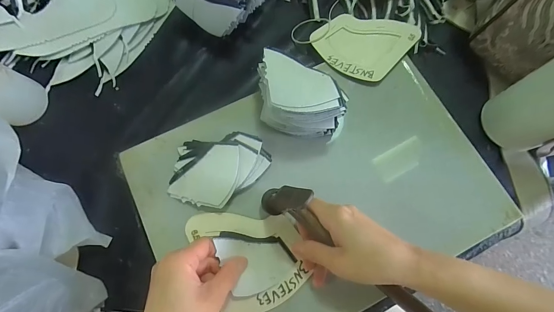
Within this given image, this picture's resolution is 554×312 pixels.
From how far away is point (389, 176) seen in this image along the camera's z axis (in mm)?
358

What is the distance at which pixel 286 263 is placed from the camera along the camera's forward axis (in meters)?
0.32

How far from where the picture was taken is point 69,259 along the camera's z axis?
327 mm

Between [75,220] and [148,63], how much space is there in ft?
0.75

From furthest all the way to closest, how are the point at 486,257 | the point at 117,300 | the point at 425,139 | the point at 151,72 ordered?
the point at 486,257 > the point at 151,72 > the point at 425,139 > the point at 117,300

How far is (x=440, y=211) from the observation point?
34.4 centimetres

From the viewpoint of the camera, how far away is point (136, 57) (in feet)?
1.37

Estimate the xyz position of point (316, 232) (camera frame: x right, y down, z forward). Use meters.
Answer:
(0.040, 0.078, 0.291)

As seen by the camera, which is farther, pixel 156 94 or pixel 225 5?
pixel 156 94

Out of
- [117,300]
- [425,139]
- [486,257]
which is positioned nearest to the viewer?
[117,300]

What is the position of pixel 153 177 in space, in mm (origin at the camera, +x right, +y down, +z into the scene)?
(-150, 26, 348)

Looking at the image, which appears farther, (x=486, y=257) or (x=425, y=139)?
(x=486, y=257)

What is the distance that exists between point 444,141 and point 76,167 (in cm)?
46.9

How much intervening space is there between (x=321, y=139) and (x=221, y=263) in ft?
0.62

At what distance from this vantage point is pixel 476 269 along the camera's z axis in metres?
0.25

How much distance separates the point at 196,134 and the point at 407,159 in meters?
0.27

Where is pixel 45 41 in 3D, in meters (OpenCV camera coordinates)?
(-0.322, -0.159, 0.397)

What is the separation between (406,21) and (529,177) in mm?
264

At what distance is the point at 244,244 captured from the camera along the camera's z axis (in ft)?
1.04

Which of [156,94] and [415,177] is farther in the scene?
[156,94]

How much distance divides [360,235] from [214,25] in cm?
32.3

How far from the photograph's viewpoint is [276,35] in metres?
0.43

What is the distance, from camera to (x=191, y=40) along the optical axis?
426 mm
